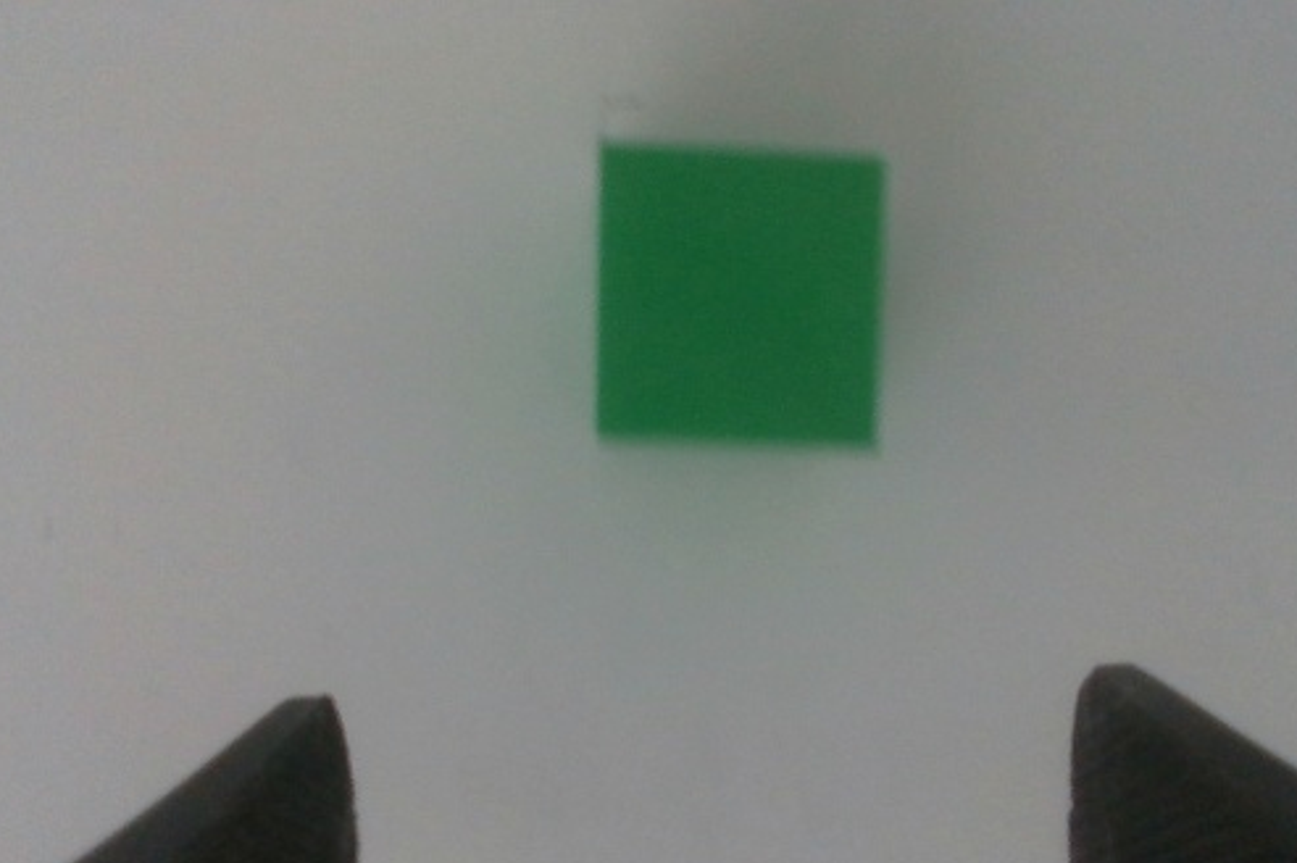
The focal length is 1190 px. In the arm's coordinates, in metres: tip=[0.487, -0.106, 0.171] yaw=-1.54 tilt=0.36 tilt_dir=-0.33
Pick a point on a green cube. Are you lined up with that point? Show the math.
Green cube: at (737, 293)
Where the gripper would land: (624, 605)
Gap right in the picture ≈ 0.017 m
Gap up in the picture ≈ 0.060 m
Picture right, in the arm's axes = (cos(yaw), sin(yaw)) = (cos(-1.54), sin(-1.54)) = (0.031, -1.000)
Picture up, in the arm's axes = (-sin(yaw), cos(yaw)) = (1.000, 0.031)
Move = gap right × picture right + gap up × picture up = 0.017 × (0.031, -1.000) + 0.060 × (1.000, 0.031) = (0.061, -0.015) m
Goal = tip + move = (0.487, -0.106) + (0.061, -0.015) = (0.548, -0.121) m
Distance to move = √(0.061² + (-0.015)²) = 0.063 m
Lined up (within 0.02 m)? 0.063 ≥ 0.02, so no
